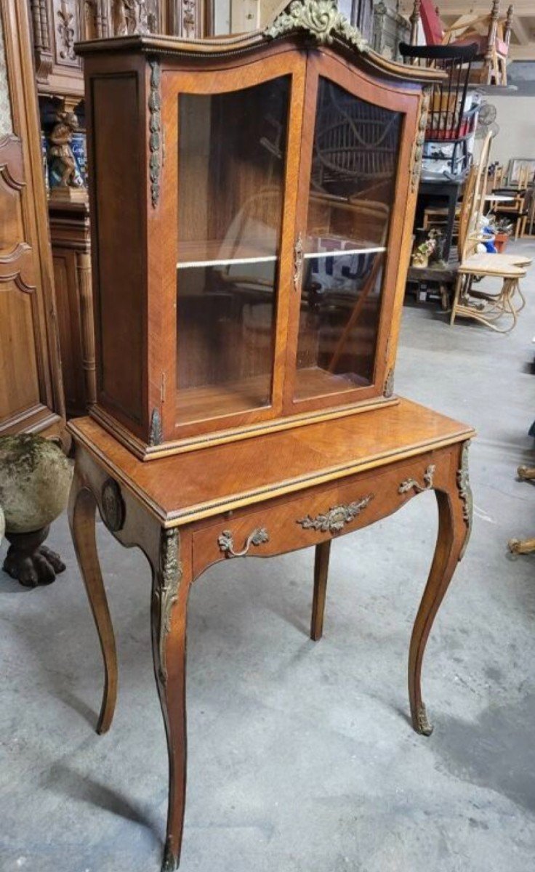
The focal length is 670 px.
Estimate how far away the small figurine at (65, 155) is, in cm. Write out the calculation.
Edges: (60, 110), (67, 189)
Physical size ≈ 32.7 cm
Size in pixels = √((67 - 60)² + (189 - 110)²) = 79 px
Distance from the camera = focal length × physical size / size in pixels = 670 × 32.7 / 79 = 277.3 cm
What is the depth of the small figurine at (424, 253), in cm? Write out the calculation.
Edges: (431, 238), (417, 268)
Physical size ≈ 28.2 cm
Size in pixels = √((431 - 417)² + (268 - 238)²) = 33 px
Distance from the camera = focal length × physical size / size in pixels = 670 × 28.2 / 33 = 572.5 cm
